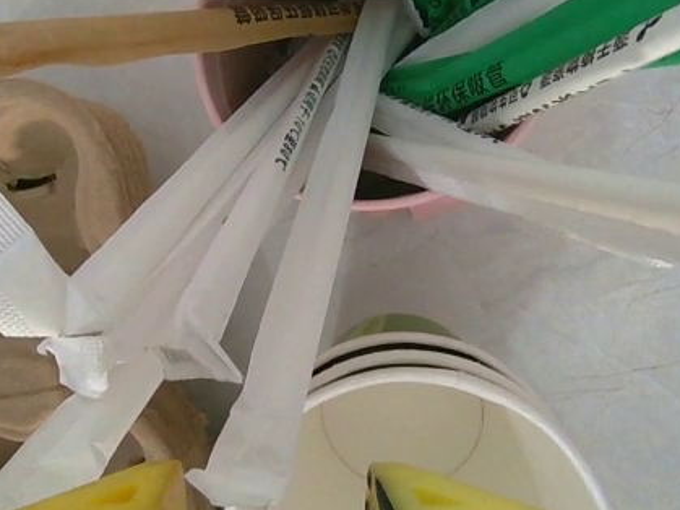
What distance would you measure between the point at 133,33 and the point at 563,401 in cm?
23.2

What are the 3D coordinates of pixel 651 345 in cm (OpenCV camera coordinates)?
(12.8, 3.7, 28.0)

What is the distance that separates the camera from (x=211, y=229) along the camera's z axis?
0.133 metres

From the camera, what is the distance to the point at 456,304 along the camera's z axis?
28.4 cm

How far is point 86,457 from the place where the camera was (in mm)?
99

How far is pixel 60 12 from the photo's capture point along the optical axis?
282mm

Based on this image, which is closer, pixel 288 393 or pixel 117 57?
pixel 288 393

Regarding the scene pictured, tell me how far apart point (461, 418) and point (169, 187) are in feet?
0.523

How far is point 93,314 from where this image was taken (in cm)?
10.3

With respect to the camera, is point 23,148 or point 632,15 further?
point 23,148

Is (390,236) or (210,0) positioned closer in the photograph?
(210,0)

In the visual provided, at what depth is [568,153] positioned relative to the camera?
27.6 cm

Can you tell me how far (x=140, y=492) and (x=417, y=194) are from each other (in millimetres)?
116

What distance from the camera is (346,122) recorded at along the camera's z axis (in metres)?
0.167

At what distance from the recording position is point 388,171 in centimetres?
18.4

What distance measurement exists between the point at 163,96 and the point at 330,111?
13.4 centimetres

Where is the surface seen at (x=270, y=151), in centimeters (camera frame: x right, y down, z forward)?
(-1.7, -2.5, 15.4)

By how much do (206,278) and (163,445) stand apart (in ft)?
0.379

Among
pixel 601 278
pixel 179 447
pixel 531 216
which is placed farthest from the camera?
pixel 601 278

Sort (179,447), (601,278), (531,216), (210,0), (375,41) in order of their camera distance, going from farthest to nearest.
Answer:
(601,278), (179,447), (375,41), (210,0), (531,216)

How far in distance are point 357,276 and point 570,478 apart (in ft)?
0.501

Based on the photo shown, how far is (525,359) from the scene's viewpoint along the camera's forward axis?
0.932 ft

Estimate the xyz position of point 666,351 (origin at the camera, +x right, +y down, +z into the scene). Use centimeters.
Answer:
(13.4, 4.0, 28.0)
